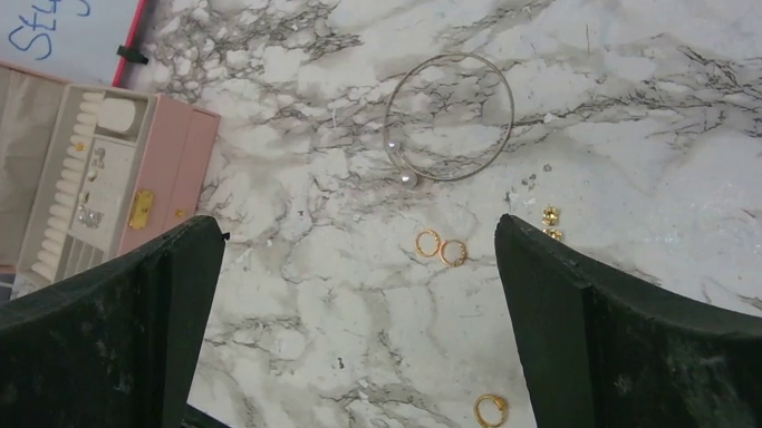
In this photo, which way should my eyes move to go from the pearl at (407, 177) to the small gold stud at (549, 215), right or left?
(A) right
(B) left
A

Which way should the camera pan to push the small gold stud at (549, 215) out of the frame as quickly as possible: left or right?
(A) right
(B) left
B

